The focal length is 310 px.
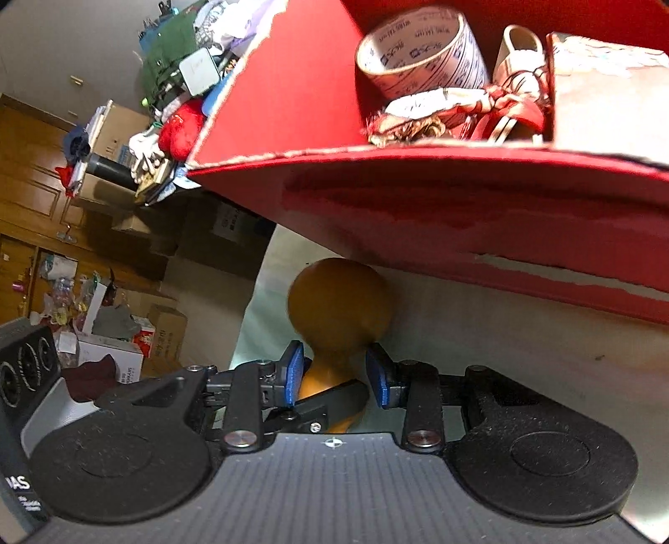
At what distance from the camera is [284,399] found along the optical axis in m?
0.096

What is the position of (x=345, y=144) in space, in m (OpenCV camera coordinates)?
(0.007, -0.085, 0.197)

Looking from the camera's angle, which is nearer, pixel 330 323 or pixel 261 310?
pixel 330 323

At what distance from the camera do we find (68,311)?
5.302 ft

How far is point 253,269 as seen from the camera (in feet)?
4.524

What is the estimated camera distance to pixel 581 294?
9.8cm

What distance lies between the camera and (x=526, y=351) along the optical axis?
0.136 m

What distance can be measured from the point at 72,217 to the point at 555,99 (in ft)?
8.470

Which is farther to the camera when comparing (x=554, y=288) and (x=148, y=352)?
(x=148, y=352)

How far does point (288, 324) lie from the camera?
9.45 inches

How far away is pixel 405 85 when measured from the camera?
0.164 metres

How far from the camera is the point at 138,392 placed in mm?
66

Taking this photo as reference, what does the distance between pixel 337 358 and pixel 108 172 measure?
2.849ft

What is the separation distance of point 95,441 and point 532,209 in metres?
0.102

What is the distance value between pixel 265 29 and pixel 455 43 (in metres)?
0.110

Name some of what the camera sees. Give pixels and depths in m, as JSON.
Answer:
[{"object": "tape roll", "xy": [421, 49], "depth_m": 0.202}]

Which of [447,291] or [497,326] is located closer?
[497,326]

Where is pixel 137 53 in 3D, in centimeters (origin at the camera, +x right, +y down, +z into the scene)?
(-69.2, -76.0, 72.0)
